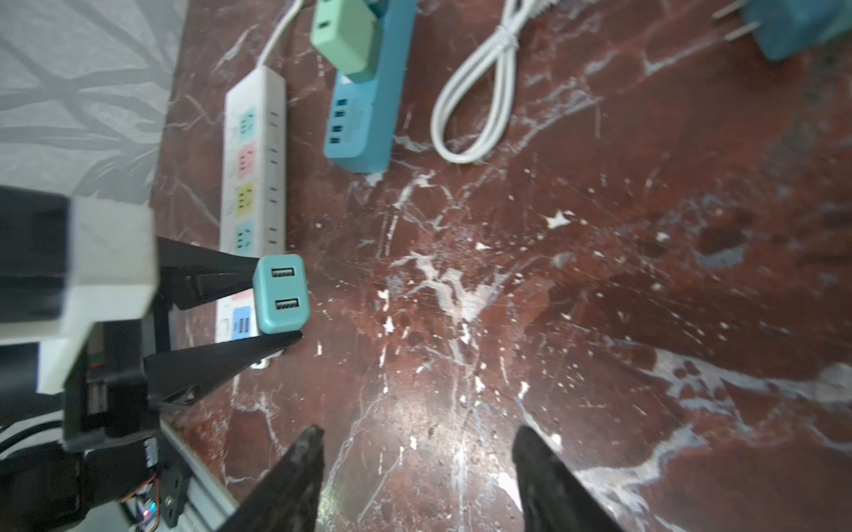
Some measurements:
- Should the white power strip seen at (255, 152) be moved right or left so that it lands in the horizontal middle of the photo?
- right
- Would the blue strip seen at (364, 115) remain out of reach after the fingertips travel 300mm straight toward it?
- no
